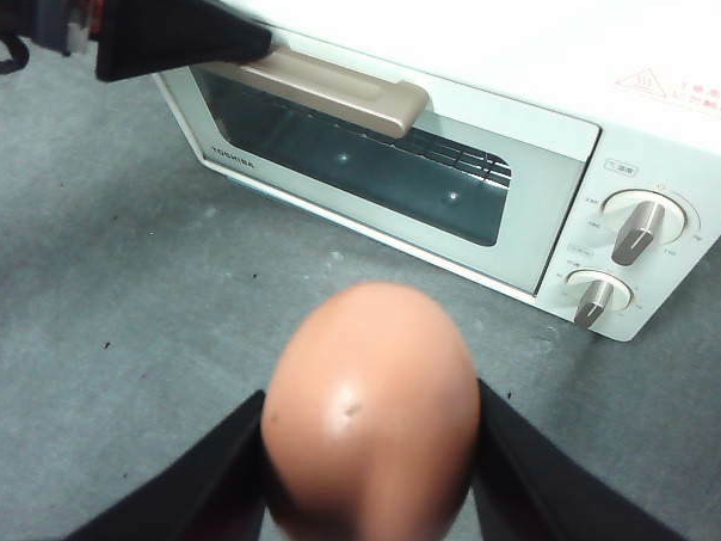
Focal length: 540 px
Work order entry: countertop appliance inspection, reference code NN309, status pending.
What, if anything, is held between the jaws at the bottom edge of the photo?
The jaws are holding a smooth, brownish-orange object that looks like an egg.
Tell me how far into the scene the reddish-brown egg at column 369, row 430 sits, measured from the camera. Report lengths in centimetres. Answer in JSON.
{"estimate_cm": 8}
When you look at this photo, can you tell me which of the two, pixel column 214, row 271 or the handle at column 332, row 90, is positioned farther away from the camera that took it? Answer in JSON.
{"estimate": "pixel column 214, row 271"}
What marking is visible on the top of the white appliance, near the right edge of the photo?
There is a reddish triangular warning symbol with printed text beside it.
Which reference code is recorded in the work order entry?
NN309
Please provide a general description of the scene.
A white toaster oven with a glass door and two control knobs rests on a grey surface. A dark device reaches in from the upper left to the oven's door handle. In the foreground, dark gripper jaws hold a brownish-orange, egg-shaped object.
